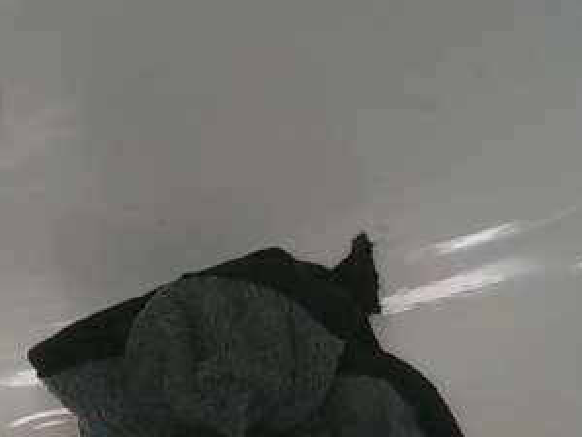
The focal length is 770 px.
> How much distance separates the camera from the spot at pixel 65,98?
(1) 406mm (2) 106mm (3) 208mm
3
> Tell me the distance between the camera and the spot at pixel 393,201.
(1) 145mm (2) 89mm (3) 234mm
3
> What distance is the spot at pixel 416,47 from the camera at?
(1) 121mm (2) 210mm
2
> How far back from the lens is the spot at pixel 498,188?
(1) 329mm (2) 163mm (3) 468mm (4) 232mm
4
